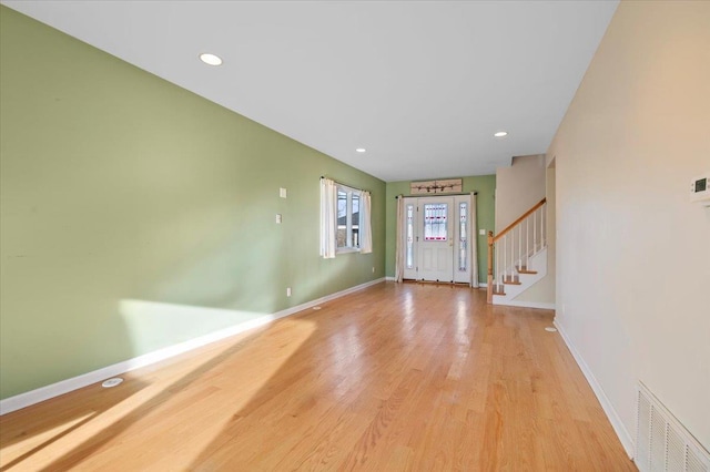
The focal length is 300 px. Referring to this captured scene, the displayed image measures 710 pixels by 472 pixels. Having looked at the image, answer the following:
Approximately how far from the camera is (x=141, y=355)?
2600mm

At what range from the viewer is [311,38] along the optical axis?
2191mm

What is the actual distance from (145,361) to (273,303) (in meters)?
1.61

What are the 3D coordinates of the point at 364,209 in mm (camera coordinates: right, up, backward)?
(205, 567, -6555)

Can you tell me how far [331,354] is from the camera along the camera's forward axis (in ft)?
9.59

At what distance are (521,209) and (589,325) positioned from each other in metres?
3.86

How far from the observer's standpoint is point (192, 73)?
2.69m

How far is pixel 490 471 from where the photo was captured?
1.45 m

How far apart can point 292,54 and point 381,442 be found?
2.75 metres

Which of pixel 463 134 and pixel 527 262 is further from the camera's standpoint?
pixel 527 262

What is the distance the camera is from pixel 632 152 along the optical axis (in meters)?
1.60

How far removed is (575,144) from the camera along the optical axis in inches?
115

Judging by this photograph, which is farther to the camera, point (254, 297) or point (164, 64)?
point (254, 297)

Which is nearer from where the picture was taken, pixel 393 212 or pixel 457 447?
pixel 457 447

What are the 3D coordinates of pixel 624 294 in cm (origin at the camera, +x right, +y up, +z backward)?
(150, -32, -168)

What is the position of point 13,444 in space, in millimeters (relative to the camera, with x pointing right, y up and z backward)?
(-1848, -1133, -1633)

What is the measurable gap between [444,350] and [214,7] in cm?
333

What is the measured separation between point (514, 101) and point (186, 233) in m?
3.61

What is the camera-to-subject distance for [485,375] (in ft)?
8.12

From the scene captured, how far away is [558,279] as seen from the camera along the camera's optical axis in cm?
375

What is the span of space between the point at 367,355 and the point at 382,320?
4.03ft

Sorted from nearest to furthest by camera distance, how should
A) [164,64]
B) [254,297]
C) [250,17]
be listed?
[250,17], [164,64], [254,297]

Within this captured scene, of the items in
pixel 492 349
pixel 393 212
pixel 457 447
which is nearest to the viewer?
pixel 457 447
